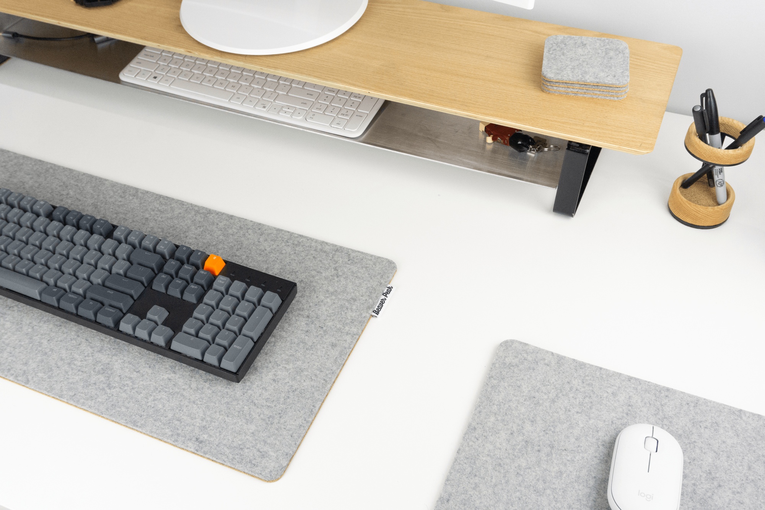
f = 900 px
What size is the stack of felt coaster along its longest edge?
Options: 5.2cm | 10.5cm
Answer: 10.5cm
Let's figure out how wide the wooden pen holder is.
Options: 3.3cm | 1.5cm | 0.7cm | 7.0cm
Answer: 7.0cm
What length does the wooden pen holder have?
Options: 22.5cm | 14.1cm
Answer: 14.1cm
distance from the white keyboard near x=252, y=92 to the stack of felt coaster near x=586, y=67?
Options: 46.2cm | 75.2cm
Answer: 46.2cm
